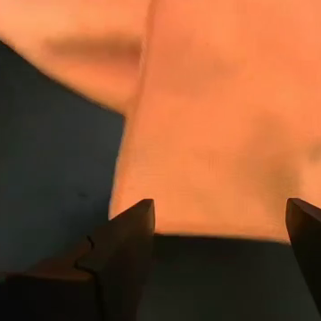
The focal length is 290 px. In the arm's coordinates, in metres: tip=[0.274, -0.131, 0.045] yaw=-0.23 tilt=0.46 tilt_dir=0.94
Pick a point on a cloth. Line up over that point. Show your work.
Cloth: at (266, 134)
Going straight down, the gripper lands at: (197, 204)
Error right in the picture ≈ 0.038 m
Error up in the picture ≈ 0.039 m
Picture right, in the arm's axes = (cos(yaw), sin(yaw)) = (cos(-0.23), sin(-0.23)) = (0.974, -0.228)
Picture up, in the arm's axes = (-sin(yaw), cos(yaw)) = (0.228, 0.974)
Move = error right · picture right + error up · picture up = 0.038 · (0.974, -0.228) + 0.039 · (0.228, 0.974) = (0.046, 0.029) m
Target = tip + move = (0.274, -0.131) + (0.046, 0.029) = (0.320, -0.102) m
Length of the move = √(0.046² + 0.029²) = 0.054 m
Lined up already (within 0.02 m)? 0.054 ≥ 0.02, so no
